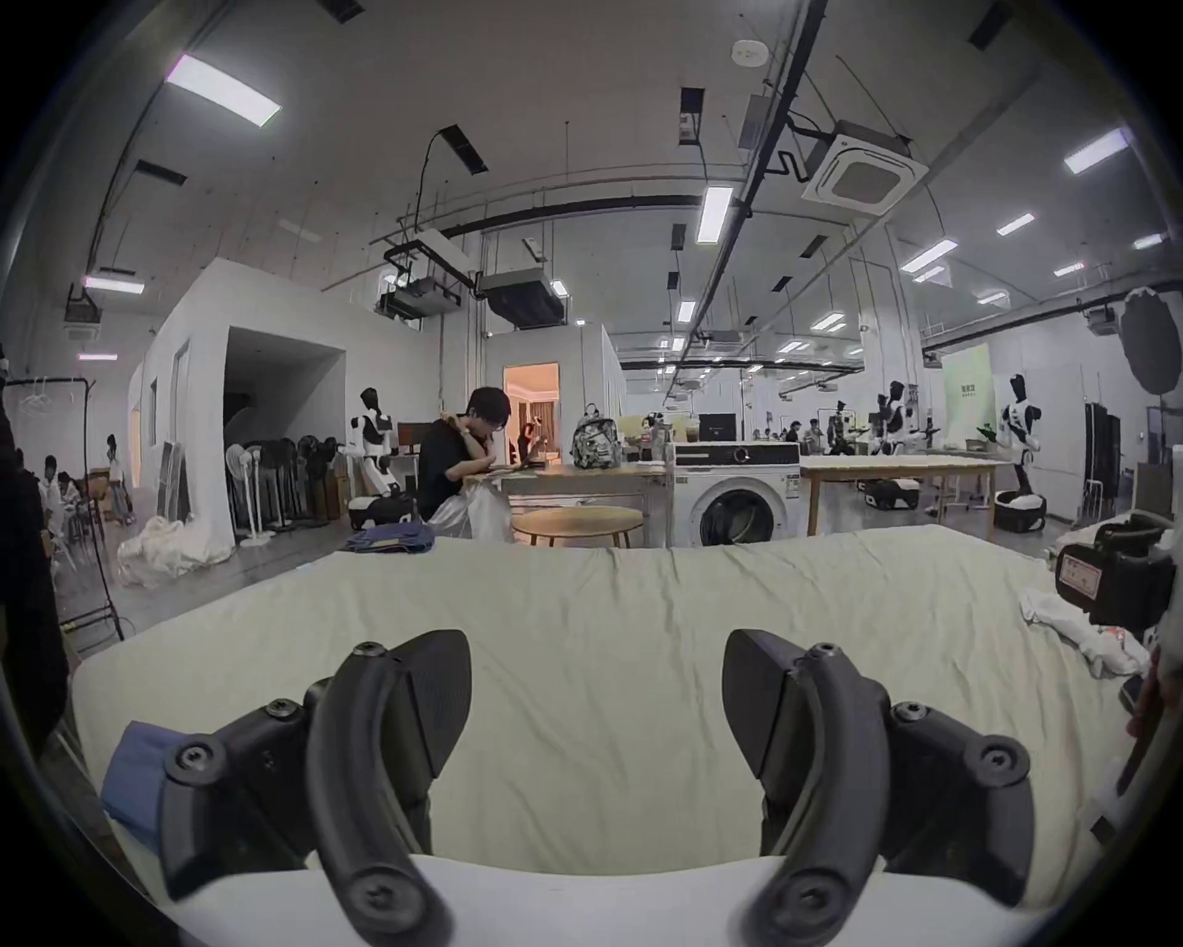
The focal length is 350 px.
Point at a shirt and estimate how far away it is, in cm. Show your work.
Pixel: (441, 449)
Endpoints: (440, 506), (448, 423)
Apparent span = √((448 − 440)² + (506 − 423)²) = 83 px
True span ≈ 42.0 cm
Depth = focal length × true span ÷ apparent span = 350 × 42.0 ÷ 83 = 177.1 cm
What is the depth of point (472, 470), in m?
1.653
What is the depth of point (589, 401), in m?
6.451
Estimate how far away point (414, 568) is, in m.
0.784
